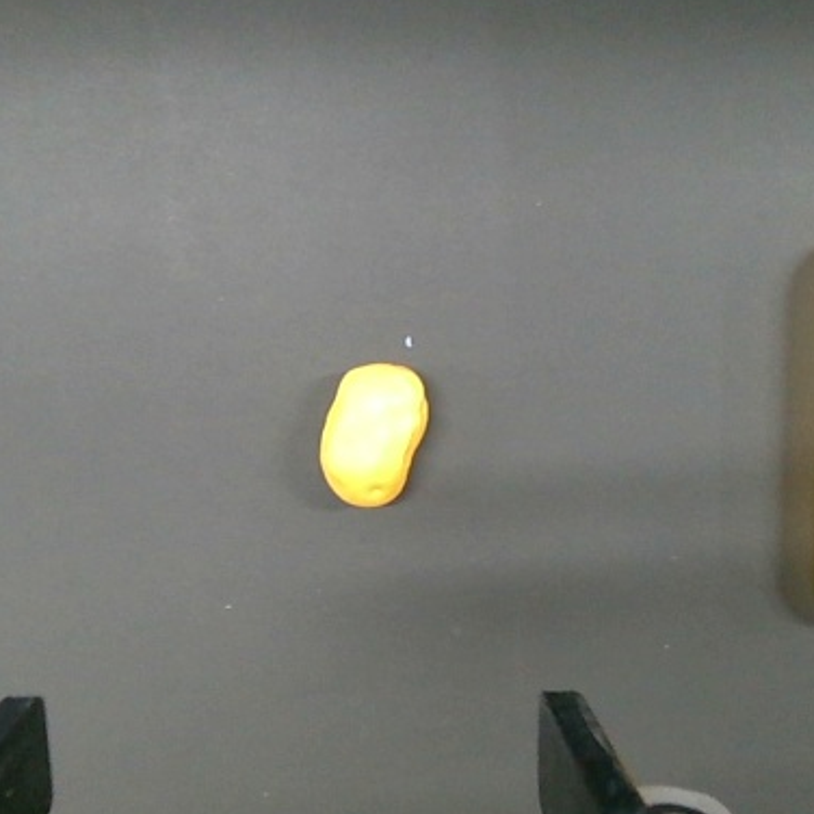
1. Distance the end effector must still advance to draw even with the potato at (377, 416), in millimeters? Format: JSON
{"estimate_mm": 350}
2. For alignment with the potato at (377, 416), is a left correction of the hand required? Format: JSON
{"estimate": false}
